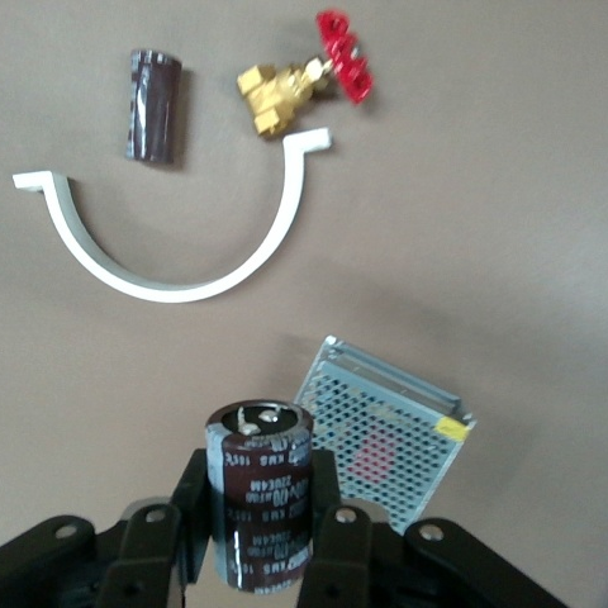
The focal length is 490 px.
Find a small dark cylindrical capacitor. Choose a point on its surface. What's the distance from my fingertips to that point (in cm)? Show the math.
Where the fingertips would meet: pixel (262, 495), depth ~ 16.4 cm
Small dark cylindrical capacitor: pixel (259, 440), depth ~ 12.7 cm
Forward = object depth - fingertip depth = 12.7 - 16.4 = -3.7 cm
Right of the fingertips ~ 0.2 cm
Down from the fingertips ~ -2.9 cm
Total distance = sqrt(forward**2 + right**2 + down**2) = sqrt((-3.7)**2 + 0.2**2 + (-2.9)**2) = 4.7 cm
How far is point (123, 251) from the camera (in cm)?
33.2
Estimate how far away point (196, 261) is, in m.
0.329
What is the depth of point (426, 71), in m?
0.292
